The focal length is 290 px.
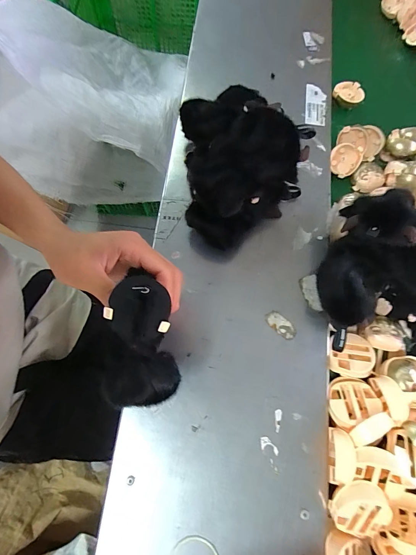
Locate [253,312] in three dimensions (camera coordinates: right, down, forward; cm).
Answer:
(5.8, 4.4, 37.4)

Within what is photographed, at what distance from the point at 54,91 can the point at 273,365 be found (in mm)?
685

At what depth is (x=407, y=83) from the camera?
540 millimetres

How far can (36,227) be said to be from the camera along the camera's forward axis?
299mm

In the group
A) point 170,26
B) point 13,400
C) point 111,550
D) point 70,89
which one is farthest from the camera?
point 170,26

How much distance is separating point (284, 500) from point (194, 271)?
0.911 feet

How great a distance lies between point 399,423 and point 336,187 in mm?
333

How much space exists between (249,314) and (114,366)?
0.181 m

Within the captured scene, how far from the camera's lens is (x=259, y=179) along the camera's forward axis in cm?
32.6

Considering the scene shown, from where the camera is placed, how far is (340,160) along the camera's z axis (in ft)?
1.525

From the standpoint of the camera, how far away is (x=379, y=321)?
15.11 inches

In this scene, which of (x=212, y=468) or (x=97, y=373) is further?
(x=97, y=373)

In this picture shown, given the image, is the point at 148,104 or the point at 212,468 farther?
the point at 148,104

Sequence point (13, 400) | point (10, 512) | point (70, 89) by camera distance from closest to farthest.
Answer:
point (13, 400), point (10, 512), point (70, 89)

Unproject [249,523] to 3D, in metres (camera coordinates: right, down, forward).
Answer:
(0.044, 0.261, 0.312)

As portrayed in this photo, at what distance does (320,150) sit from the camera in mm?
446

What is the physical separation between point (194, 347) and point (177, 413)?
0.077 meters

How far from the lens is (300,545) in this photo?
12.09 inches

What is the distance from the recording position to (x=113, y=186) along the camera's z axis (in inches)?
29.89

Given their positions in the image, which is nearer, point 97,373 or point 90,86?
point 97,373

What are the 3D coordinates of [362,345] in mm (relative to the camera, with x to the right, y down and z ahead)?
(195, 86, 371)

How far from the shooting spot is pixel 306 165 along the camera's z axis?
1.431ft

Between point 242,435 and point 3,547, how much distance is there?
20.53 inches
